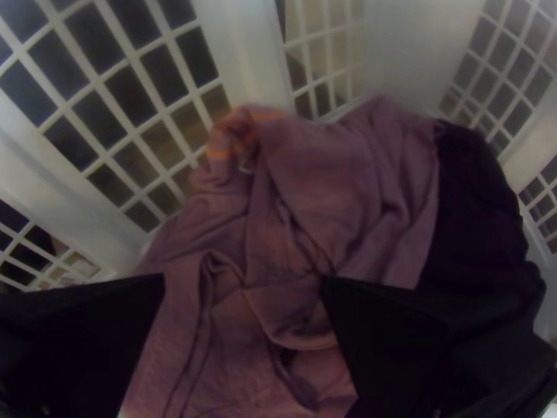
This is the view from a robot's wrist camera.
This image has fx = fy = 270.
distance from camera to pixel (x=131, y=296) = 7.2 centimetres
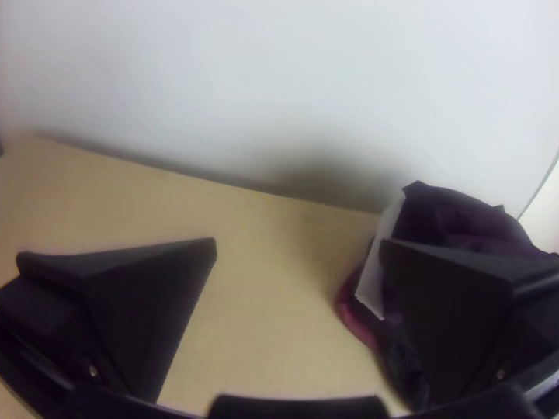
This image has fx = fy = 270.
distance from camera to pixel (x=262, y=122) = 51.7 centimetres
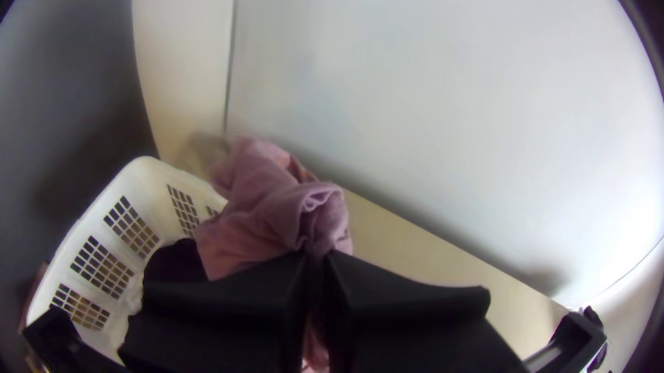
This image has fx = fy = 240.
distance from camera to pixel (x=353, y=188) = 65.0 centimetres
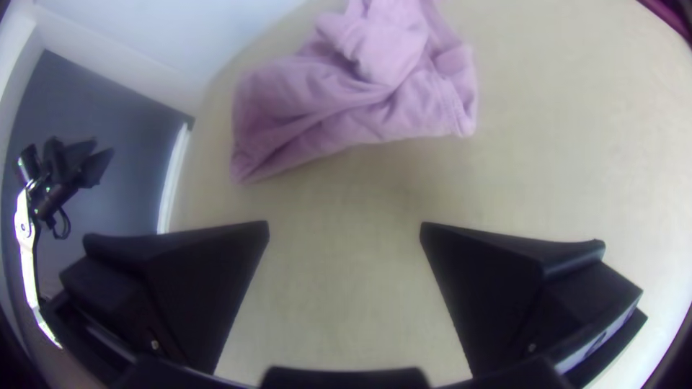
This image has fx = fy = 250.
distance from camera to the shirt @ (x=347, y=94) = 15.8 centimetres
